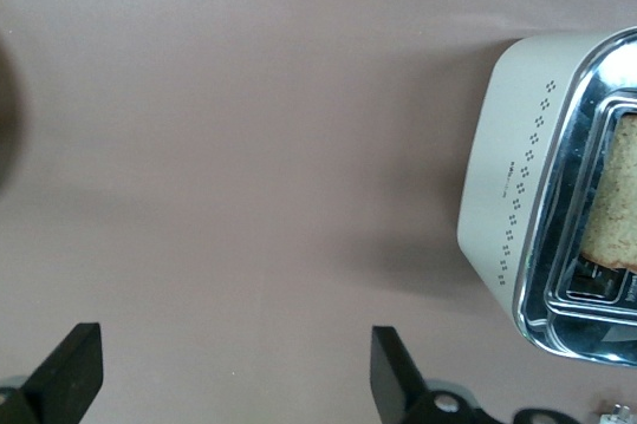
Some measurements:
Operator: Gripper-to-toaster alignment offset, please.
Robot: I'd say 20.6 centimeters to the right and 2.7 centimeters up.
